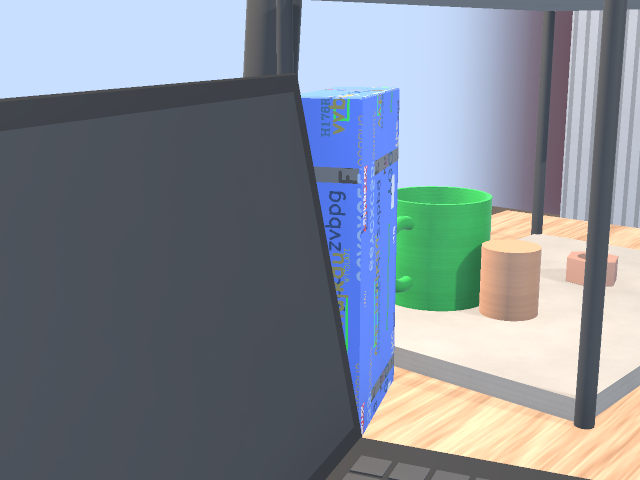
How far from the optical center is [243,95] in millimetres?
371

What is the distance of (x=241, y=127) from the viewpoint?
36.5 centimetres

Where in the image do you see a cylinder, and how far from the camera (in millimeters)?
[510, 279], 620 millimeters

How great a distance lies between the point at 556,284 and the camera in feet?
2.363

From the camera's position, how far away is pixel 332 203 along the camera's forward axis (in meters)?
0.443

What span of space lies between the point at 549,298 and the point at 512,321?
0.230 ft

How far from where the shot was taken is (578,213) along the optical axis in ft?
4.082

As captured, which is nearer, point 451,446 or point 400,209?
point 451,446

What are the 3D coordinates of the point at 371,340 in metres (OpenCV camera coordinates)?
(0.029, 0.056, 0.482)

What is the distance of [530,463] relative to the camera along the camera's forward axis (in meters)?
0.447

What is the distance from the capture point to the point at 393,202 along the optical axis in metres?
0.516

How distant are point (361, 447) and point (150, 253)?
18.9 centimetres

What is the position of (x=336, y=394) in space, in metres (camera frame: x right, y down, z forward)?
(0.008, 0.076, 0.426)

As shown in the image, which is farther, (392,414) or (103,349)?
(392,414)

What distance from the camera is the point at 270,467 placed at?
35.9cm

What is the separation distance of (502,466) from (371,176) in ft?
0.522

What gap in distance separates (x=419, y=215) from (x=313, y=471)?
0.282 m

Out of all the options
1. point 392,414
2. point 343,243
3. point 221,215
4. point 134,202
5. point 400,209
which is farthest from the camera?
point 400,209
